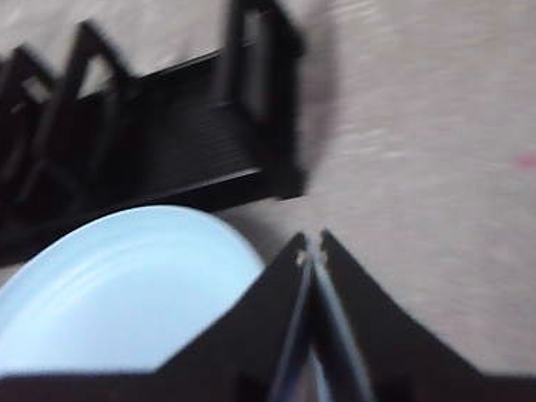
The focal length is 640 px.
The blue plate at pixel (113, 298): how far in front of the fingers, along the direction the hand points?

17.1 cm

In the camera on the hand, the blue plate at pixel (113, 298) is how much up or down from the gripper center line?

down: 13.8 cm

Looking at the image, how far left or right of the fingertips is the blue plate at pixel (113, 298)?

left: 10.6 cm

